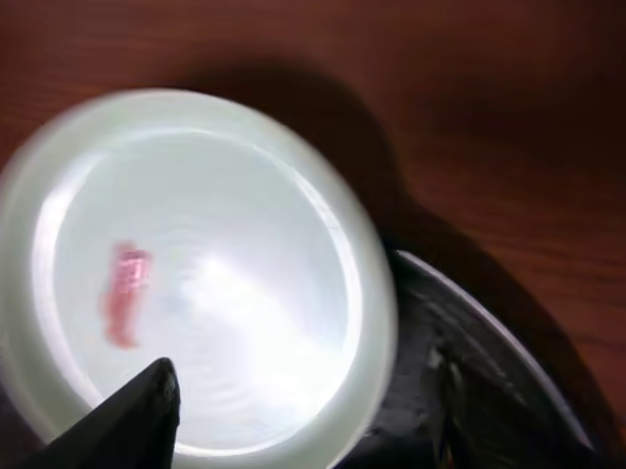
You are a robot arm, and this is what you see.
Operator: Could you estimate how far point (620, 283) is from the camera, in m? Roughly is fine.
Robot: About 0.18 meters.
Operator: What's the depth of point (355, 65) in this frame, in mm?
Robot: About 200 millimeters.
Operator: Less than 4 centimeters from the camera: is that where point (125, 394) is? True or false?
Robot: False.
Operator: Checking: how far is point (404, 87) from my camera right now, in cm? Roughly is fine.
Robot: About 20 centimeters.
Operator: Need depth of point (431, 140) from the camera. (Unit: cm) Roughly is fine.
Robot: About 19 centimeters.
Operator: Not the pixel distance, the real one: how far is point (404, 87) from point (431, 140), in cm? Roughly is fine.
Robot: About 3 centimeters.
